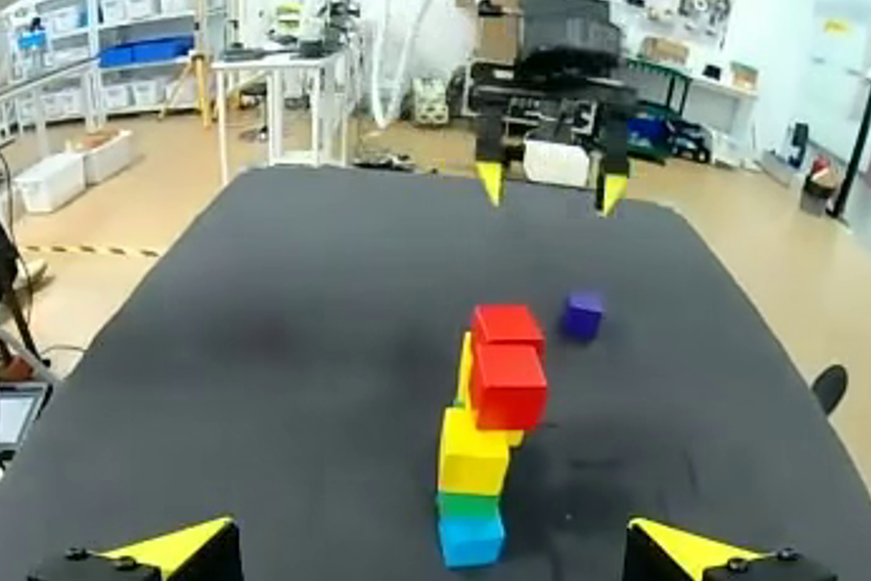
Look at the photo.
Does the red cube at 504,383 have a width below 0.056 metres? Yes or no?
yes
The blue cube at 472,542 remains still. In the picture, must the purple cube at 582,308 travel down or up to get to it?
down
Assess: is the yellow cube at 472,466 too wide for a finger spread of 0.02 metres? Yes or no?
yes
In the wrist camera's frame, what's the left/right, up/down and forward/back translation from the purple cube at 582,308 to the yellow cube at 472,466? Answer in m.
0.106 metres to the left, 0.088 metres down, 0.214 metres back
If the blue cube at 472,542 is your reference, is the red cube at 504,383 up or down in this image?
up
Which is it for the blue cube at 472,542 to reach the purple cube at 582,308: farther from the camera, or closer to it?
farther
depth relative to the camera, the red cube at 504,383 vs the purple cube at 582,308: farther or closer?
closer
